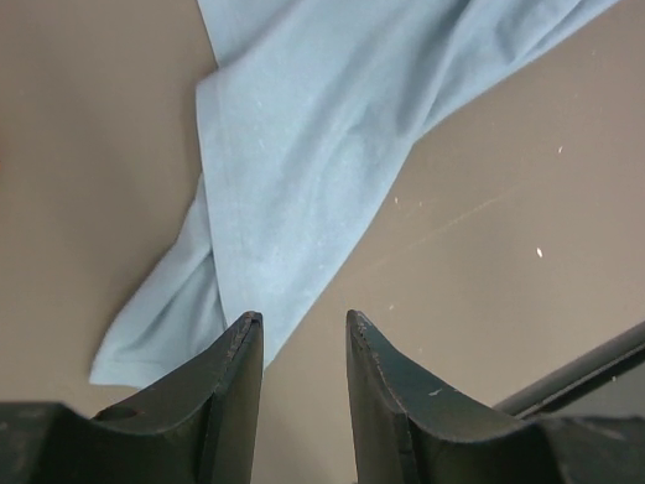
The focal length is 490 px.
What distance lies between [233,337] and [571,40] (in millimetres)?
406

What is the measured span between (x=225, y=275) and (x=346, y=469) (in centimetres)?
23.1

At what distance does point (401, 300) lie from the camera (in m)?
0.42

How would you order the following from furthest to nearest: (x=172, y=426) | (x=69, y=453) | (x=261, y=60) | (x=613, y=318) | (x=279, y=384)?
(x=613, y=318), (x=279, y=384), (x=261, y=60), (x=172, y=426), (x=69, y=453)

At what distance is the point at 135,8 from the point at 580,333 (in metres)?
0.47

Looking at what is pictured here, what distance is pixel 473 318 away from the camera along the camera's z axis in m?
0.44

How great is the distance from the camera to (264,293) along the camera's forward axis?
384 mm

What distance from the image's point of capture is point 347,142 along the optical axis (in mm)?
373

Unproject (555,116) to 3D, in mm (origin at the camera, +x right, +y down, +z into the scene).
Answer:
(194, -104, 414)

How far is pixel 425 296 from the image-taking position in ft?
1.40

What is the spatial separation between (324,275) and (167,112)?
17.6 cm

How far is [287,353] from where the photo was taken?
1.365ft

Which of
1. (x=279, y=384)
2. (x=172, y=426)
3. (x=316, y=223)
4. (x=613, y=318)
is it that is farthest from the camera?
(x=613, y=318)

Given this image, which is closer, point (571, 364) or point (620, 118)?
point (620, 118)

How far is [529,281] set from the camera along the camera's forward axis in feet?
1.45

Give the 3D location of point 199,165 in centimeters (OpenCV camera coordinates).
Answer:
(-9.5, -5.9, 37.2)

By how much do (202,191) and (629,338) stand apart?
0.43 metres

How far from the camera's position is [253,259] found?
0.37m

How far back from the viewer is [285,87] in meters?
0.35

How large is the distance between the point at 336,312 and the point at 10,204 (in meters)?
0.27

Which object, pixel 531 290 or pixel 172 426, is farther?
pixel 531 290

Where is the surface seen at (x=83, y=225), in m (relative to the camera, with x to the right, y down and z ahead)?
(-0.185, -0.013, 0.366)
